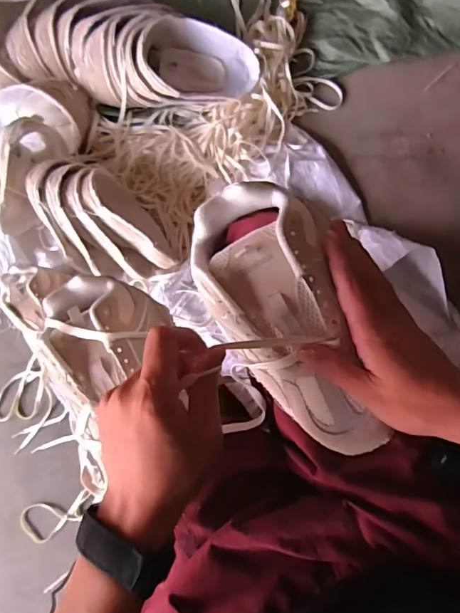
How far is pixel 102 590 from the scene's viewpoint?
0.28m

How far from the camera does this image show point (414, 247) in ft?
2.51

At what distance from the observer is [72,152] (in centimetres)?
96.7

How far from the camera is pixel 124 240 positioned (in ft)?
2.77

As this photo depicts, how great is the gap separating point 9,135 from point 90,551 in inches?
32.10

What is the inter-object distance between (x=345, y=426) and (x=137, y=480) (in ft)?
0.55

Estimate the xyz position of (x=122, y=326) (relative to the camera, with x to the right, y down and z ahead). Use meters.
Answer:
(-0.105, 0.020, 0.437)

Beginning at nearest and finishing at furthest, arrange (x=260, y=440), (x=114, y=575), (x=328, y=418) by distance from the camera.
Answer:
(x=114, y=575)
(x=328, y=418)
(x=260, y=440)

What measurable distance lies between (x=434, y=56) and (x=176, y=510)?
3.218 ft

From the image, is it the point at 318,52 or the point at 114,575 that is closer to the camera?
the point at 114,575

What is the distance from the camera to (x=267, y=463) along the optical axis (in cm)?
43.5

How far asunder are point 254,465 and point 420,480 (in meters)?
0.15

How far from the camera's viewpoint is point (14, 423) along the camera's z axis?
928 millimetres

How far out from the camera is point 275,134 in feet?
2.94

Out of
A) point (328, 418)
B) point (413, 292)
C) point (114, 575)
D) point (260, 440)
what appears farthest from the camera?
point (413, 292)

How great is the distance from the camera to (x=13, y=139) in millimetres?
855

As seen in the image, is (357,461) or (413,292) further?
(413,292)

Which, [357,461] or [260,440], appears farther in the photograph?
[260,440]

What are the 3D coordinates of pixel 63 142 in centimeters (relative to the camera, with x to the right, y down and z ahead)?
(-35.9, -35.2, 97.3)

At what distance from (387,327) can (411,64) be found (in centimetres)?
78.5

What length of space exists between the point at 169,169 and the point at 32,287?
0.36 m

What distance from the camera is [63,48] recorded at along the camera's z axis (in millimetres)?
910

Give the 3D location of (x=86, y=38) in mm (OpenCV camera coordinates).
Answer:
(-279, -521, 882)
